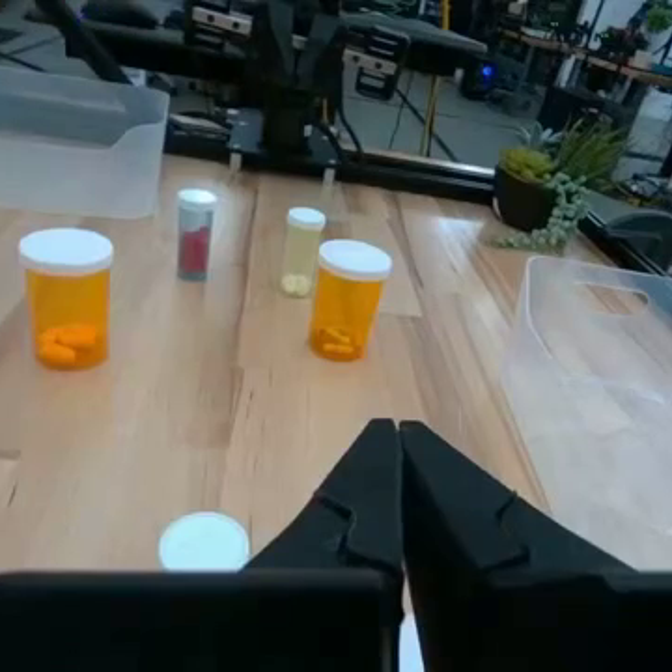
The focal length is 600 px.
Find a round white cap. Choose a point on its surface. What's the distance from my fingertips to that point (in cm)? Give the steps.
Where the fingertips would meet: pixel (404, 440), depth: about 10.9 cm
Round white cap: pixel (355, 260), depth: about 35.1 cm
Ahead = object depth - fingertip depth = 35.1 - 10.9 = 24.2 cm
Right of the fingertips: about -0.5 cm
Down from the fingertips: about -6.4 cm
Distance = sqrt(ahead^2 + right^2 + down^2) = sqrt(24.2^2 + (-0.5)^2 + (-6.4)^2) = 25.0 cm
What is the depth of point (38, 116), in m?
0.57
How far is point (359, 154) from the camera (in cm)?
70.6
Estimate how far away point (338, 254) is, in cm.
35.0
